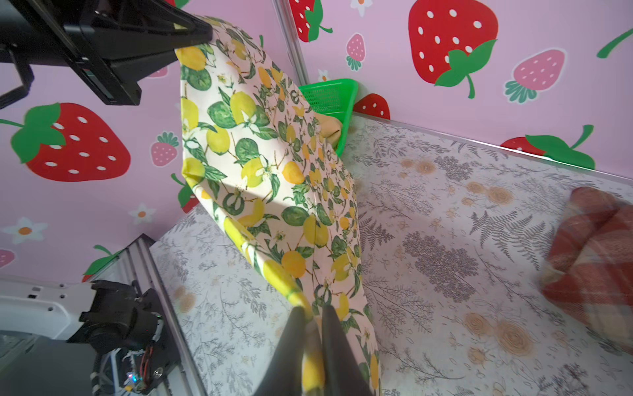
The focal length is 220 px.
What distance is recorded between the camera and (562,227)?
35.4cm

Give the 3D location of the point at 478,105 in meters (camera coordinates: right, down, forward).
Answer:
(0.382, -0.187, 0.510)

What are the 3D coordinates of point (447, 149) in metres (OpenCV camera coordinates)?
(0.330, -0.099, 0.542)

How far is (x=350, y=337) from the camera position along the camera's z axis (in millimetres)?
160

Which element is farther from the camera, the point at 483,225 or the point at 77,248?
the point at 77,248

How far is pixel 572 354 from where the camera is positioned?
0.924 feet

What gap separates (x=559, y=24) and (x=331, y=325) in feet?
1.852

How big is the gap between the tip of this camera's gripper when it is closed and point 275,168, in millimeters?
121

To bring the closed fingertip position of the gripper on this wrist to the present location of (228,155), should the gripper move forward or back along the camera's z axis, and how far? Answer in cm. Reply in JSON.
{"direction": "forward", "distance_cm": 8.7}

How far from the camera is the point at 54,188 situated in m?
0.508

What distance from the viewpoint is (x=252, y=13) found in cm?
65.6

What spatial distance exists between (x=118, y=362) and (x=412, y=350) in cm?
53.5

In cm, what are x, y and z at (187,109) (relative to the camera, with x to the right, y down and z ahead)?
(-9.3, -5.8, 16.5)

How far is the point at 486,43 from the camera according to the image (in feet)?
1.416

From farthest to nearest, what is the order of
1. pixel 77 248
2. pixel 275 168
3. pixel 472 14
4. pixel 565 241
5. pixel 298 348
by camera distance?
pixel 77 248
pixel 472 14
pixel 565 241
pixel 275 168
pixel 298 348

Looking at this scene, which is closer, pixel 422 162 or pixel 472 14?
pixel 472 14

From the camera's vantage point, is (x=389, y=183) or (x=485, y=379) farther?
(x=389, y=183)

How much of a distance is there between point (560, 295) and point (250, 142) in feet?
1.392

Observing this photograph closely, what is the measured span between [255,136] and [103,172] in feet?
1.987

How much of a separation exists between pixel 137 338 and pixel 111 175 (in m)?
0.392

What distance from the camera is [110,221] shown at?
606mm

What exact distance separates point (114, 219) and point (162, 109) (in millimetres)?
312

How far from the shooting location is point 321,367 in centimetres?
7.7

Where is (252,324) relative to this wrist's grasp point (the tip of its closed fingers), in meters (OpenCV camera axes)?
(-0.112, 0.182, 0.324)

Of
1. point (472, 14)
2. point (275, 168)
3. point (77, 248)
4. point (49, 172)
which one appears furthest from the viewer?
point (77, 248)

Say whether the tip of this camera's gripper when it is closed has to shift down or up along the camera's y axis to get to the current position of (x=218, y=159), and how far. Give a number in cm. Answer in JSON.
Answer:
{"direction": "up", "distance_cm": 7.6}

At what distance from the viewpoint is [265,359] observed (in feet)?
1.233
